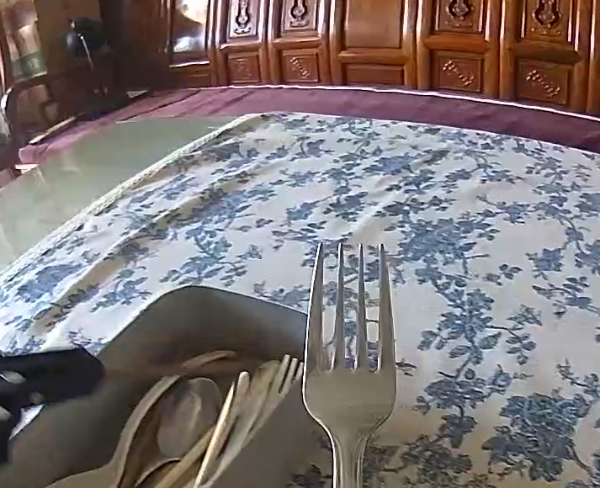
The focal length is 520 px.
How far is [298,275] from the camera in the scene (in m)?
0.41

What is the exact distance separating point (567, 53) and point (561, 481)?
1164mm

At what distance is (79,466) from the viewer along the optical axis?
0.875 ft

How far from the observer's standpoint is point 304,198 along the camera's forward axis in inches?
20.86

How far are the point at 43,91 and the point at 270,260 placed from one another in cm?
165.6

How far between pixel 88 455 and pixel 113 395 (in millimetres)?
39

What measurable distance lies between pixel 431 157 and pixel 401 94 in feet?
2.48

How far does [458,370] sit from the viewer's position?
0.30 meters

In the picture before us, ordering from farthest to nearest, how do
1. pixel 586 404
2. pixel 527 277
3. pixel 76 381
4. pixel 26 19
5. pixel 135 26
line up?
pixel 135 26
pixel 26 19
pixel 527 277
pixel 586 404
pixel 76 381

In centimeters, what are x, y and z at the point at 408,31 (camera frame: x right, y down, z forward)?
(27.2, -59.1, 130.8)

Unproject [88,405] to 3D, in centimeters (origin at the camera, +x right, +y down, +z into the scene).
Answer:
(-12.4, 8.6, 27.3)

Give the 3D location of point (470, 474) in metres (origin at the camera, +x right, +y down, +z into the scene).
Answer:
(0.086, 0.114, 0.232)

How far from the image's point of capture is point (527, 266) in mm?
381

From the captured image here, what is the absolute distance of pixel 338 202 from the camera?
20.16 inches

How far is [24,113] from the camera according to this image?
164.1cm

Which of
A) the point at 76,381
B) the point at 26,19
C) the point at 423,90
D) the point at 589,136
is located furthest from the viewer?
the point at 26,19

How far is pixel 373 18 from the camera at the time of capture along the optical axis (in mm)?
1356

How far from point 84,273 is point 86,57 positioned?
1.59m

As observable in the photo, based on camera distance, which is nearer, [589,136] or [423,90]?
[589,136]

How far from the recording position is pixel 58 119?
173.2cm

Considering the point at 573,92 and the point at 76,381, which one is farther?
the point at 573,92

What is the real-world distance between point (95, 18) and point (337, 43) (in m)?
1.08

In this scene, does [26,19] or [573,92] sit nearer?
[573,92]
